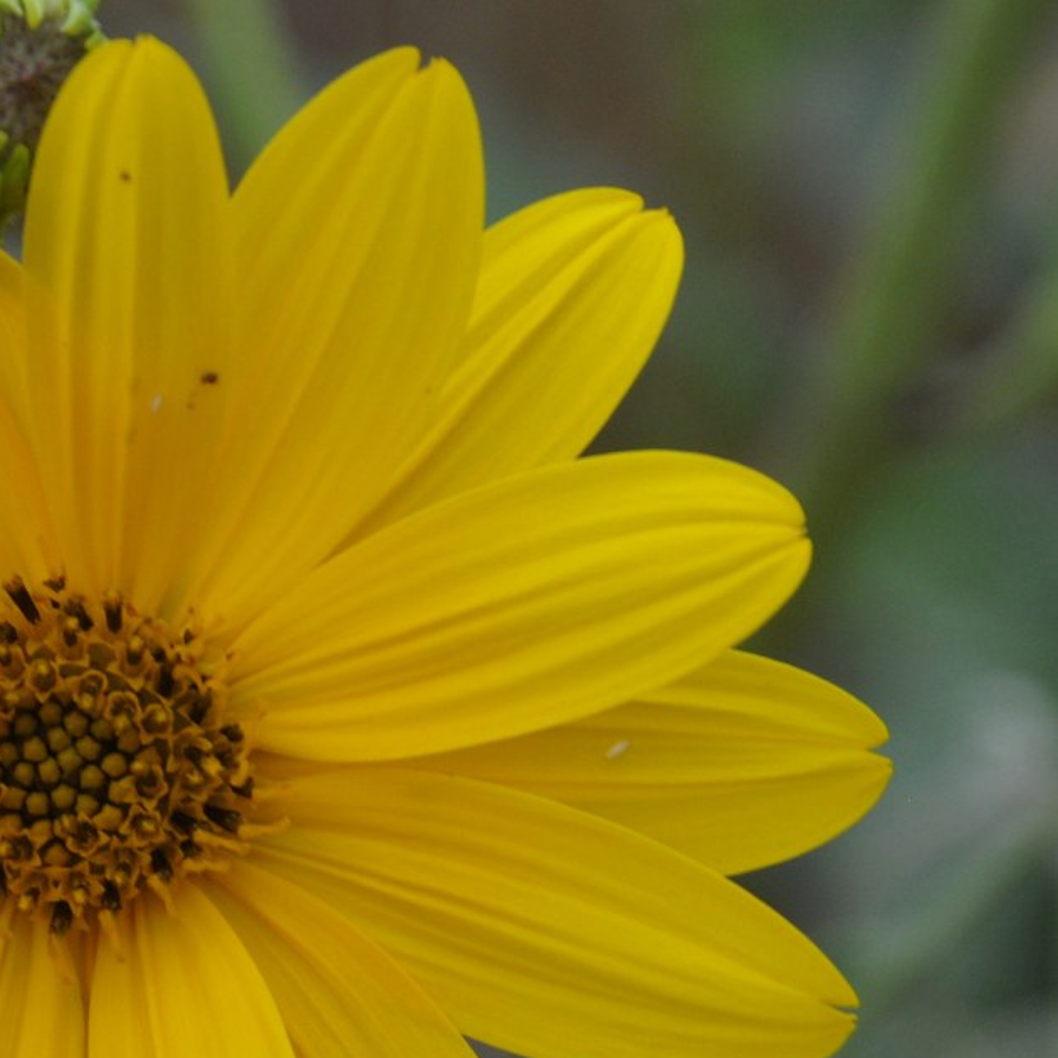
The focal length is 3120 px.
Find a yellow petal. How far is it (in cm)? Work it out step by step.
Position in the image: (560, 931)
Endpoints: (288, 810), (837, 1042)
Size in the image = √((837 − 288)² + (1042 − 810)²) = 596 px
Real size ≈ 3.1 cm
Distance = focal length × real size / size in the image = 3120 × 3.1 / 596 = 16.2 cm
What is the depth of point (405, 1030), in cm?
16.3
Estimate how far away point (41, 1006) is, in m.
0.17
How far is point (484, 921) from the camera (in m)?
0.16
